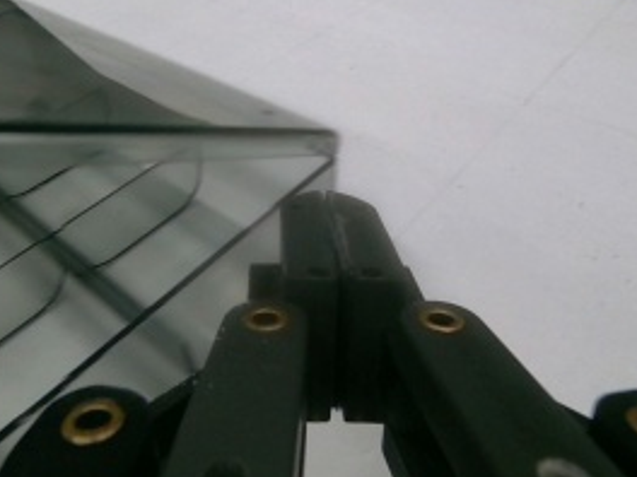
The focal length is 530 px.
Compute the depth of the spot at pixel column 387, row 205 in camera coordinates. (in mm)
195 millimetres
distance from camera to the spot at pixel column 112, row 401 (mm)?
59 millimetres
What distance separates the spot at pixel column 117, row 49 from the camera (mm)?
288 millimetres
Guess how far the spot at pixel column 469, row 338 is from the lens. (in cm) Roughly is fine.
7 centimetres
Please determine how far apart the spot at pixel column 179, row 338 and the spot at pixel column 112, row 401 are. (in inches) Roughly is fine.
4 inches
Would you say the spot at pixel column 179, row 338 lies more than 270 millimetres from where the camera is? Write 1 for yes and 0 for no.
0
